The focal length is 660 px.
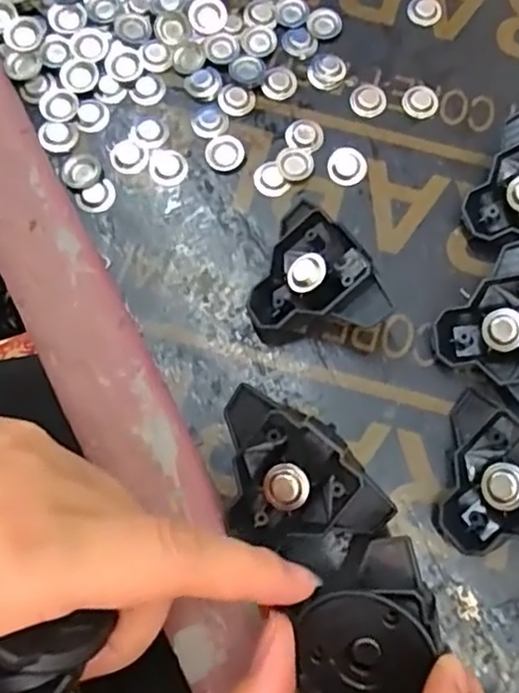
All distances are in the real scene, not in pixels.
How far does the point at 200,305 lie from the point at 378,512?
0.094 metres

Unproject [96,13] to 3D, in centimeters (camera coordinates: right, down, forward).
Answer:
(-6.5, -13.3, 26.2)

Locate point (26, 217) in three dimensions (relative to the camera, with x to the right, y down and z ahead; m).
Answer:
(-0.081, -0.046, 0.239)

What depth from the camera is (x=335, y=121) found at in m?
0.253

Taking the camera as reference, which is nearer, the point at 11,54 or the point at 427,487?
the point at 427,487

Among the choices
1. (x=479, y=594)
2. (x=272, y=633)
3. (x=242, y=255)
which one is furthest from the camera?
(x=242, y=255)

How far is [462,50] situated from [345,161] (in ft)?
0.240

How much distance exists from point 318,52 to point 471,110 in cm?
6.7

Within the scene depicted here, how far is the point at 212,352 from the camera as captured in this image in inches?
9.34

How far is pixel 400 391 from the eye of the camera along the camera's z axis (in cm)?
23.0

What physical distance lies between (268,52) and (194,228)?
8.1cm

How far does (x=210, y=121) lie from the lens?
25.4 cm

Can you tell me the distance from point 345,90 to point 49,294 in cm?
13.8

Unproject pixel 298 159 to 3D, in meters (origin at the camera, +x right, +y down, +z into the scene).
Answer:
(0.015, -0.072, 0.249)

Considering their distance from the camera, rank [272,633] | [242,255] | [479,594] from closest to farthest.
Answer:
[272,633] < [479,594] < [242,255]

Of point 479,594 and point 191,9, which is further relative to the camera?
point 191,9

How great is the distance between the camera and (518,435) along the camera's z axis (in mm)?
217

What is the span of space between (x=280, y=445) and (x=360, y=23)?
0.576ft

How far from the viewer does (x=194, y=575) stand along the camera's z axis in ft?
0.565

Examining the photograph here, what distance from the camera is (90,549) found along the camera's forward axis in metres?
0.161

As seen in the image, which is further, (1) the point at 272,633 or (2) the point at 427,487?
(2) the point at 427,487

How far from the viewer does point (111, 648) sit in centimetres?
19.2

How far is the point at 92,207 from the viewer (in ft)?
0.818
